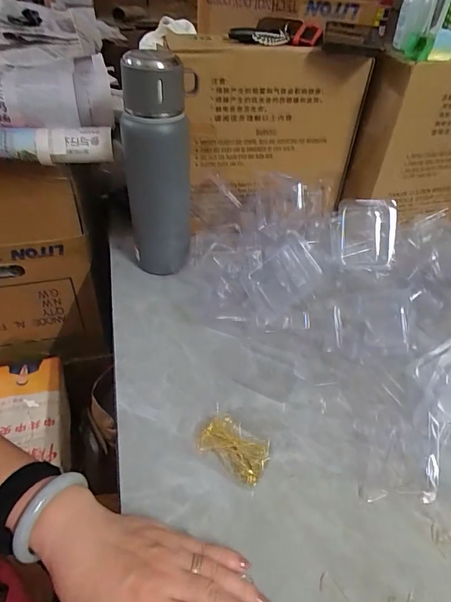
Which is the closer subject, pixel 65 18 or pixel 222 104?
pixel 222 104

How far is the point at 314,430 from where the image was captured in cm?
40.3

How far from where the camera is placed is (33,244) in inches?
25.62

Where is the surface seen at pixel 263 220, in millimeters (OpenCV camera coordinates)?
(53, -113, 542)

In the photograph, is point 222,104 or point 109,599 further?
point 222,104

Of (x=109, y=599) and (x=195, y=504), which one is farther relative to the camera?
(x=195, y=504)

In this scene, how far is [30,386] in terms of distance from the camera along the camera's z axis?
2.433 ft

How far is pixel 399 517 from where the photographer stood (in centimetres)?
34.5

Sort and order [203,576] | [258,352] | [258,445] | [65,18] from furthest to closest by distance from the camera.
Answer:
1. [65,18]
2. [258,352]
3. [258,445]
4. [203,576]

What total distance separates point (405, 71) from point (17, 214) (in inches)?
23.70

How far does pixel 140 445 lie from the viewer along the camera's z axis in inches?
15.08

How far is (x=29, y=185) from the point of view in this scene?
0.599 metres

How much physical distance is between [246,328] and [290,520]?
0.732ft

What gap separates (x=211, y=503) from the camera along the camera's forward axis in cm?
34.8

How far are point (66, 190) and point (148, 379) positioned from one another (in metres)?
0.354

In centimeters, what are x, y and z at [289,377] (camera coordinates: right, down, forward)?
(7.5, 8.9, 45.2)

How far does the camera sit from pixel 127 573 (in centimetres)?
26.5

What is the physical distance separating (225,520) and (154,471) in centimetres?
7.8

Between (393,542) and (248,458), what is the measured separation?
139mm

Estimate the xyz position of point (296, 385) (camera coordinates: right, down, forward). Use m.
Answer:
(0.082, 0.097, 0.444)

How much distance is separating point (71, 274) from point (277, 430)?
1.644 feet

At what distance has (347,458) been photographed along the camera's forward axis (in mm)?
383

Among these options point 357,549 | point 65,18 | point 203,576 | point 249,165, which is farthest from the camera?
point 65,18
